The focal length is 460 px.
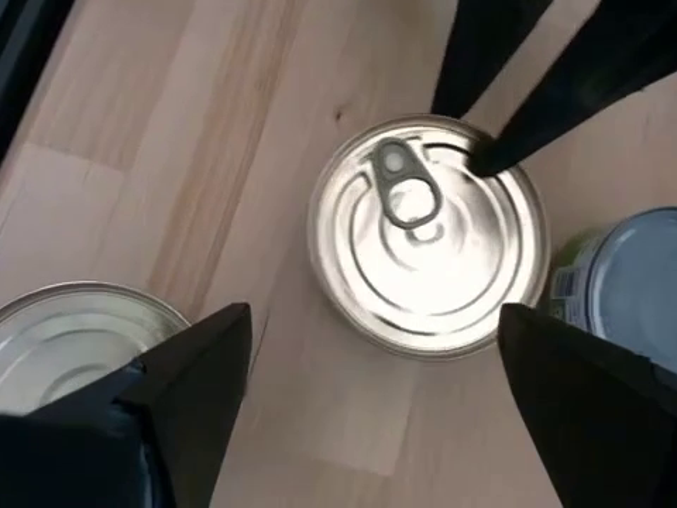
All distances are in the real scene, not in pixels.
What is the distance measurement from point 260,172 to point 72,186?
7.7 centimetres

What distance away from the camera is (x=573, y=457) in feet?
0.272

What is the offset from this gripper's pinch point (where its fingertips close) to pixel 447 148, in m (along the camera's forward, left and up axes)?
(0.059, -0.032, 0.057)

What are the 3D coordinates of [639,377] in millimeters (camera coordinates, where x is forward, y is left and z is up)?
(69, -45, -18)

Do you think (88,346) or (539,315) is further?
(88,346)

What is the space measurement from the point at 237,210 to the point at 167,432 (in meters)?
0.135

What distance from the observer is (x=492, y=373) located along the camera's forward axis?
0.663ft

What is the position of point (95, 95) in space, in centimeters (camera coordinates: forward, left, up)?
(19.2, 10.4, 6.8)

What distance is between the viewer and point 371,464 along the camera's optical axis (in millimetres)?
189

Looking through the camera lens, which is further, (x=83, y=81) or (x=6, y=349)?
(x=83, y=81)

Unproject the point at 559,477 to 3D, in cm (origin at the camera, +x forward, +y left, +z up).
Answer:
(9.0, -4.3, -4.4)

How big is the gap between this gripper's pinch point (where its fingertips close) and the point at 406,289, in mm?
53

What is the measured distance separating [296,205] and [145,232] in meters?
0.063

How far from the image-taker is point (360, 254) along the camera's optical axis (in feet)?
0.518

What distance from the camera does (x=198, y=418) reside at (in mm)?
78

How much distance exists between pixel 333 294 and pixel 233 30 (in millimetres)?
134

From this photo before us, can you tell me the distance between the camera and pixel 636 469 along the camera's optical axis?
0.224ft

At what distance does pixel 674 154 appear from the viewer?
233mm

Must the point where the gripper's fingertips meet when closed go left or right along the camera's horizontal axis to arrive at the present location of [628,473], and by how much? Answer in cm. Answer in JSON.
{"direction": "right", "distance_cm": 3.6}

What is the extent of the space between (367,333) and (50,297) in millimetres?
102

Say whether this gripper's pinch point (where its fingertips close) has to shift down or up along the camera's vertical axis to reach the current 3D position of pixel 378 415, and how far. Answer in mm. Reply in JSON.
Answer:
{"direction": "down", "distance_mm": 49}

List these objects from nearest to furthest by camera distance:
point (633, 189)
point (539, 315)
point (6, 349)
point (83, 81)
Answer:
1. point (539, 315)
2. point (6, 349)
3. point (83, 81)
4. point (633, 189)

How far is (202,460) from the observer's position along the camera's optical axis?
0.080 m

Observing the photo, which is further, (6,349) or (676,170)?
(676,170)

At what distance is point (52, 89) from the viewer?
18.9 centimetres

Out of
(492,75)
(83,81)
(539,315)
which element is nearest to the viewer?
(539,315)

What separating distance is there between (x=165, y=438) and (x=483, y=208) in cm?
13.7
